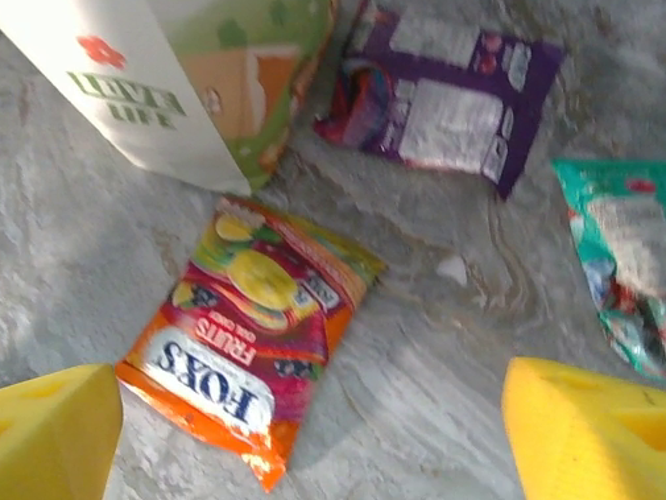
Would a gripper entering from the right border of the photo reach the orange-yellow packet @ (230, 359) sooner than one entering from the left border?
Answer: no
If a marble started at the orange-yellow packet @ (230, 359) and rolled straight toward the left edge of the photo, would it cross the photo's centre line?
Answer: no
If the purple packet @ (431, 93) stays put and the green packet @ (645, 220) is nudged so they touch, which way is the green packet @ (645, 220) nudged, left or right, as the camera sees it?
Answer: left
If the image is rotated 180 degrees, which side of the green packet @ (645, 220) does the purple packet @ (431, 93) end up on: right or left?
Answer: right
